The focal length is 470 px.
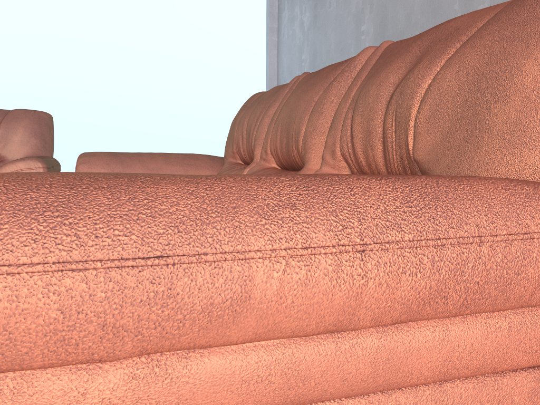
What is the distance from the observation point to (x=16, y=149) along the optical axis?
2.88m

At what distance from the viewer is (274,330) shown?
1.27ft

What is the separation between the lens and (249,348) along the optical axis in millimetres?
401

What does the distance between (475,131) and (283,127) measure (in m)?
0.88

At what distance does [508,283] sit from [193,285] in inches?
12.1

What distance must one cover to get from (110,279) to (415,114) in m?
0.69

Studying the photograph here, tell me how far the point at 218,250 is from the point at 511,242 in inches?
11.2

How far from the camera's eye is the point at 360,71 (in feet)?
3.94

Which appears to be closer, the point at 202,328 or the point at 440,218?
the point at 202,328

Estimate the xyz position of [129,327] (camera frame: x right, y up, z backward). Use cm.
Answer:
(-10, -9, -34)

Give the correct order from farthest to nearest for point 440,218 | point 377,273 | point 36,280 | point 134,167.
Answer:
point 134,167 → point 440,218 → point 377,273 → point 36,280

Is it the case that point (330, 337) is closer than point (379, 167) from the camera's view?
Yes

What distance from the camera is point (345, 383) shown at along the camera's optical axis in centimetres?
43

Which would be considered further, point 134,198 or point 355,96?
point 355,96

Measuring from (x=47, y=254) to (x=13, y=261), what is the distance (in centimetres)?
2

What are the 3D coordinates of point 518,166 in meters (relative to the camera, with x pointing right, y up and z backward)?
(0.34, 0.05, -0.64)

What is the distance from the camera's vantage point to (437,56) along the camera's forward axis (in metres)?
0.87

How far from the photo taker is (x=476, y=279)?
0.44m

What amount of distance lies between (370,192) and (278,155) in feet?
3.87

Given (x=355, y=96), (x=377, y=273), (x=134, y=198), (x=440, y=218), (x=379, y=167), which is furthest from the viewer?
(x=355, y=96)

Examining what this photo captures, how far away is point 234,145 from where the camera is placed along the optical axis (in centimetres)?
217

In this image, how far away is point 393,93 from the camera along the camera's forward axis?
96 centimetres

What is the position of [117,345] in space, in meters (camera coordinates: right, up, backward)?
(-0.11, -0.11, -0.35)
